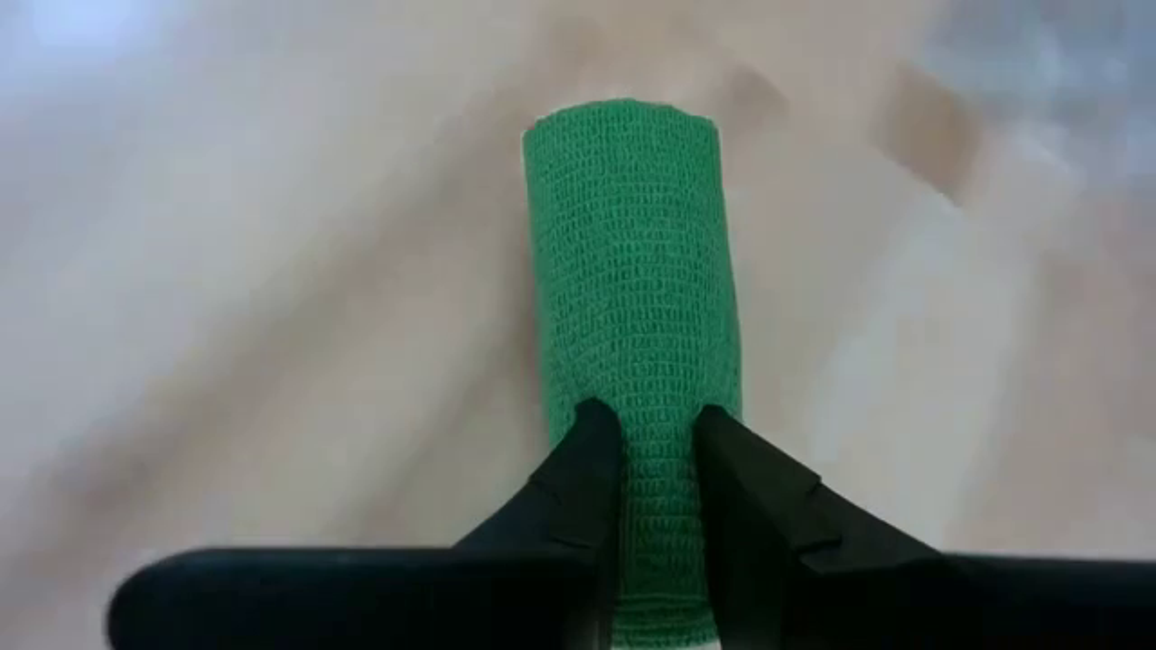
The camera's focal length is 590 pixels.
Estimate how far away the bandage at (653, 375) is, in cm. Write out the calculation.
Actual size ≈ 3.8 cm
Opposite edges: (543, 385), (739, 368)
Size in the image = √((739 − 543)² + (385 − 368)²) = 197 px
Distance = focal length × actual size ÷ size in the image = 590 × 3.8 ÷ 197 = 11.4 cm
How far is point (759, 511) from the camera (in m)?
0.065
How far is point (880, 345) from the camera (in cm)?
16.7
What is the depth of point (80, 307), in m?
0.127
